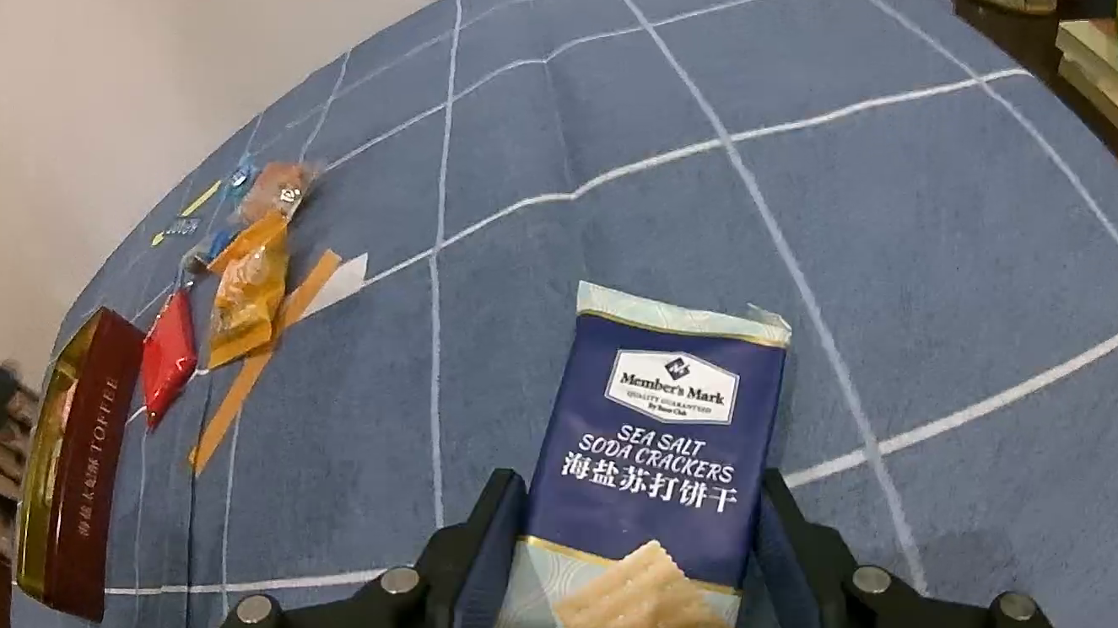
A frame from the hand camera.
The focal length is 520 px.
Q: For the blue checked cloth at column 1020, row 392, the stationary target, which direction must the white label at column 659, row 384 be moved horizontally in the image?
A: Right
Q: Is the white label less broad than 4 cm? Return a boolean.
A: True
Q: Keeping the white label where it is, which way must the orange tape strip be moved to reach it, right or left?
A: Right
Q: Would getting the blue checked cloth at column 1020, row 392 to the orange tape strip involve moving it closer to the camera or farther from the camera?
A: Farther
